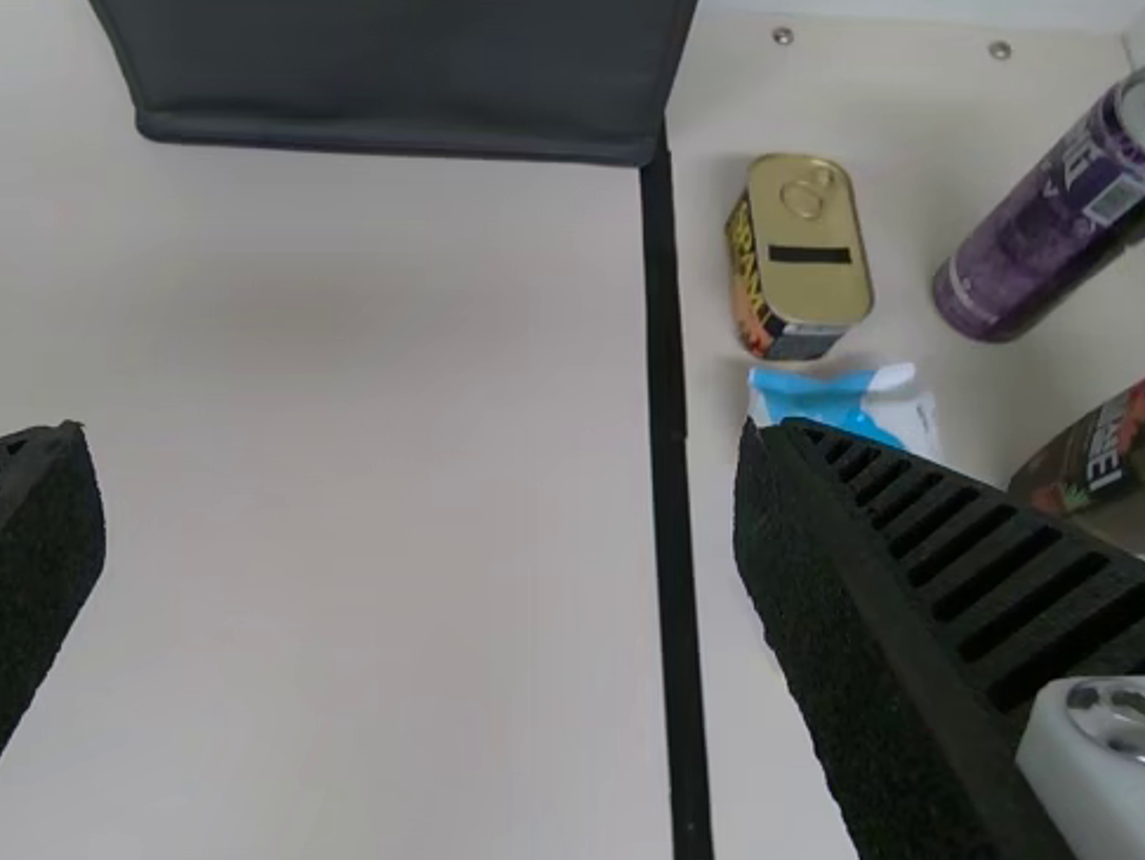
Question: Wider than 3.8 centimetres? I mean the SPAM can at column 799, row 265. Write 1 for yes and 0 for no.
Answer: 1

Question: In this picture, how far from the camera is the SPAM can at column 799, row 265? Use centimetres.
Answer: 46.1 centimetres.

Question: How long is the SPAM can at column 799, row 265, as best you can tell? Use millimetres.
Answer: 109 millimetres.

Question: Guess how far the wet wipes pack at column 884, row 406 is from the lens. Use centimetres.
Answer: 45.0 centimetres.

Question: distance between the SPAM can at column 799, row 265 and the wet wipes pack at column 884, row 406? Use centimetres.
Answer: 8.1 centimetres.

